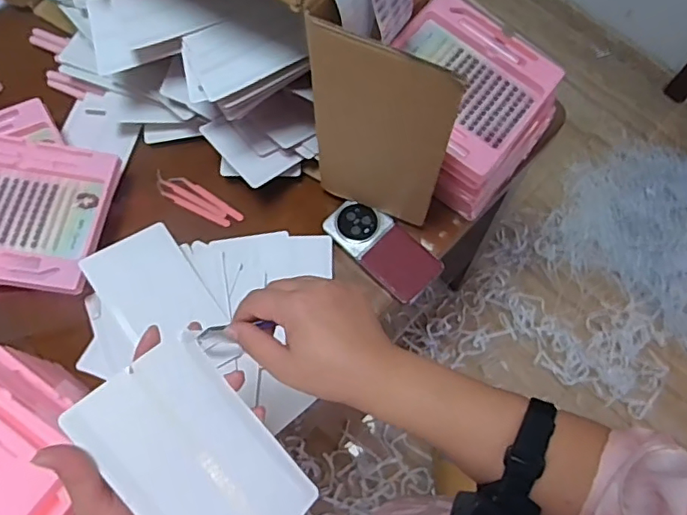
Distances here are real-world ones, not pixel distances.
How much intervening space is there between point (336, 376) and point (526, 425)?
143 millimetres

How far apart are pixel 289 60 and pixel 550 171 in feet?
4.268

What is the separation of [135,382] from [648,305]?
5.042 ft

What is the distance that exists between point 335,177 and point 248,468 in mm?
411

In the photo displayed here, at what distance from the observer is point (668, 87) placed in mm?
1782

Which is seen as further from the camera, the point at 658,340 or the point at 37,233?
the point at 658,340

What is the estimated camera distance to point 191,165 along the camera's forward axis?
810 millimetres

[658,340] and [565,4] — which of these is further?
[565,4]

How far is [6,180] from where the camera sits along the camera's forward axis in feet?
2.435

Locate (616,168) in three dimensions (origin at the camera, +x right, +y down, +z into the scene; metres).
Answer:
(0.878, -0.288, 1.694)

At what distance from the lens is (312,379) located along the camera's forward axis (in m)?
0.409

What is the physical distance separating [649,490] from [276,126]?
23.56 inches

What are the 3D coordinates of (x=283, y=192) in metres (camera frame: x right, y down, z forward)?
(-0.083, -0.095, 0.799)

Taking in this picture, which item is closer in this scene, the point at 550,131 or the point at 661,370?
the point at 550,131

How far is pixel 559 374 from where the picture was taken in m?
1.489

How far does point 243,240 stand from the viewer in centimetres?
76.4

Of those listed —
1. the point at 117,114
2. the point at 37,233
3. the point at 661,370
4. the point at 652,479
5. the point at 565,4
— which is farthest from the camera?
the point at 565,4

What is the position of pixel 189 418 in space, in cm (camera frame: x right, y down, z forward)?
(-11.5, 12.2, 42.8)

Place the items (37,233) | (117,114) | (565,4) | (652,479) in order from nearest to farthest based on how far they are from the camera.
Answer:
(652,479)
(37,233)
(117,114)
(565,4)

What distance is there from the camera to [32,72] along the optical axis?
88.4cm

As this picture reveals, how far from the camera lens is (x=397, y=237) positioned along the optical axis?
0.770 metres

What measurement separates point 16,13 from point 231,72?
560 mm

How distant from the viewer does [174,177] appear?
2.658ft
